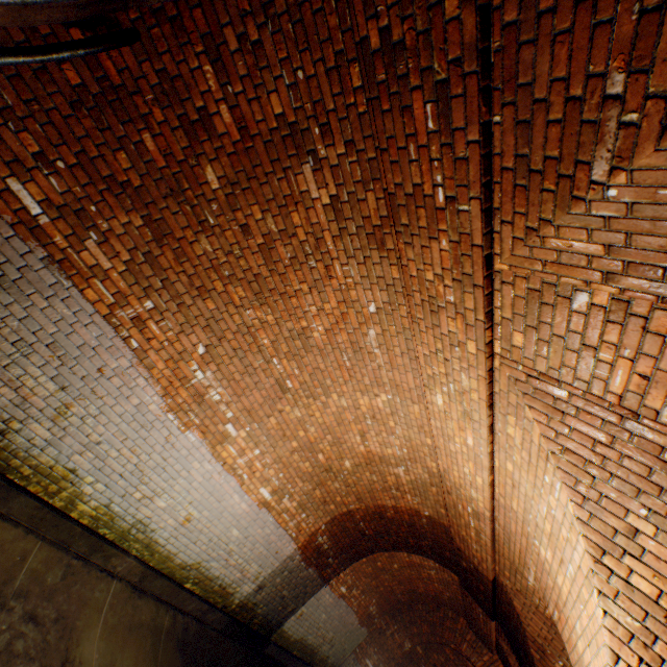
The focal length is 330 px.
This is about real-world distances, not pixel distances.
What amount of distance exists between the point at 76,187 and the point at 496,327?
376 cm

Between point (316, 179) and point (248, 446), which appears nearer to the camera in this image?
point (316, 179)

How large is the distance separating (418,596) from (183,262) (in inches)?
476

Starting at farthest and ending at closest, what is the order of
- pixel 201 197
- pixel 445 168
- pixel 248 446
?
1. pixel 248 446
2. pixel 201 197
3. pixel 445 168

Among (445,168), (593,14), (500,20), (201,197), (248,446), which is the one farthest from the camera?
(248,446)

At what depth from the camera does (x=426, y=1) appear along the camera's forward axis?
1.65 meters

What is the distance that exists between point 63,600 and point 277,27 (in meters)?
5.92

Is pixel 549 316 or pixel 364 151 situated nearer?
pixel 549 316

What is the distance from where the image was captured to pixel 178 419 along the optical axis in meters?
4.30

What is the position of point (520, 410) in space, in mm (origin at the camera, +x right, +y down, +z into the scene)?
(1591, 651, 2836)

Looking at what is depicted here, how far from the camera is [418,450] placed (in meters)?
5.20

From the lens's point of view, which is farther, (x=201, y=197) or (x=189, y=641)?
(x=189, y=641)

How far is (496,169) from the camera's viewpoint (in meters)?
1.94

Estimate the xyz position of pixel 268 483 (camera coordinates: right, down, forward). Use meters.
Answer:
(-1.10, 2.52, 5.62)

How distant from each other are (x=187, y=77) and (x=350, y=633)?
13196 millimetres

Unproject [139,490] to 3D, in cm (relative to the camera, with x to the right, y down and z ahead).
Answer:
(-254, 205, 435)

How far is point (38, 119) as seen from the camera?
264 centimetres

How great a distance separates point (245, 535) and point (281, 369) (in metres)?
3.34

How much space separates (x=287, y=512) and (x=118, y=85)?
6412 mm

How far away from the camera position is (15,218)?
9.18 ft

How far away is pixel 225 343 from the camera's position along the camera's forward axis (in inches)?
164

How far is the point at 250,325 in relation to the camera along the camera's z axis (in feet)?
13.6

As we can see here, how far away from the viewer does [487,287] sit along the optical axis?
239cm
